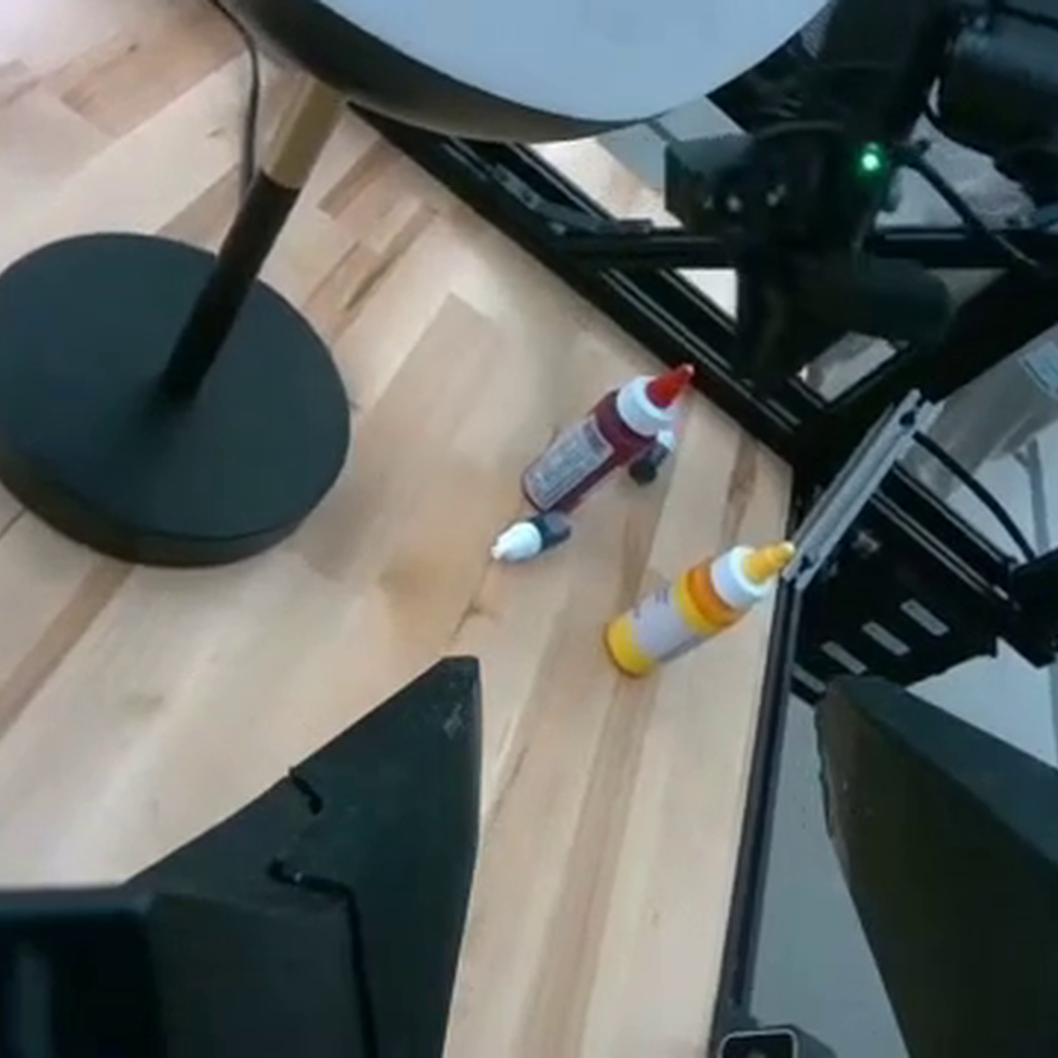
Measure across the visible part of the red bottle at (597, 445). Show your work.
Physical span ≈ 11.3 cm
Opposite edges: (530, 502), (691, 368)
Span in pixels = √((691 - 530)² + (502 - 368)²) = 209 px
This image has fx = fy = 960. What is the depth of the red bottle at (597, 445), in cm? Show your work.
Depth = focal length · physical span / span in pixels = 960 · 11.3 / 209 = 51.9 cm
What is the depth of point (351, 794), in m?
0.071
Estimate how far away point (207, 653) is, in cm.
37.6
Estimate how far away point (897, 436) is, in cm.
63.7
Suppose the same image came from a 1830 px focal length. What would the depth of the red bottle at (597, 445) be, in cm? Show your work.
Depth = focal length · physical span / span in pixels = 1830 · 11.3 / 209 = 98.9 cm
